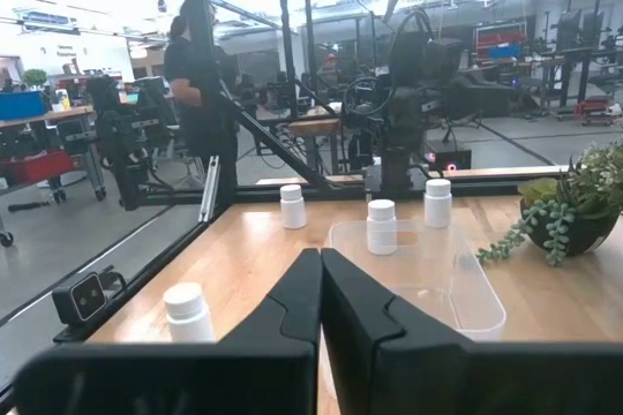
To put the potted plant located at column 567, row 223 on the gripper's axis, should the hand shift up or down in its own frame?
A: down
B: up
A
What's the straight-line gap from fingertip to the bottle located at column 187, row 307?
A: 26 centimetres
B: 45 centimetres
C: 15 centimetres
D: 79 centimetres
A
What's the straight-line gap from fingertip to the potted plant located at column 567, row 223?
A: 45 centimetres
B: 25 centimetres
A
